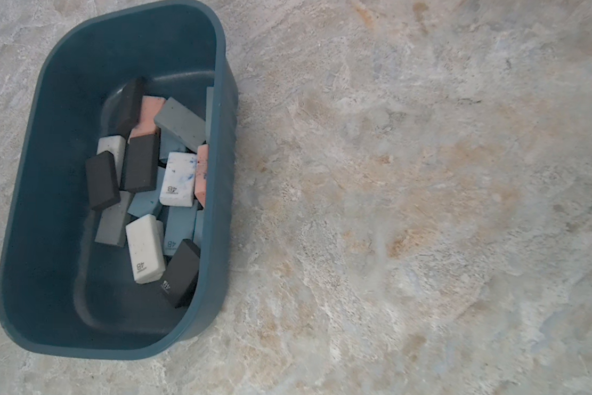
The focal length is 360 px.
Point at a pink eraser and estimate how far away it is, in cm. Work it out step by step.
Position in the image: (151, 101)
Endpoints: (142, 135), (155, 96)
Apparent span = sqrt((155 - 142)^2 + (135 - 96)^2) = 41 px
True span: about 3.5 cm
Depth = focal length * true span / apparent span = 360 * 3.5 / 41 = 30.7 cm
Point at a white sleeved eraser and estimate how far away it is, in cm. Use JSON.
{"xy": [179, 177], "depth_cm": 28.6}
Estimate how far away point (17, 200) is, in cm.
26.8
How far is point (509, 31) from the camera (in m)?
0.264
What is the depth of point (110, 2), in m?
0.389
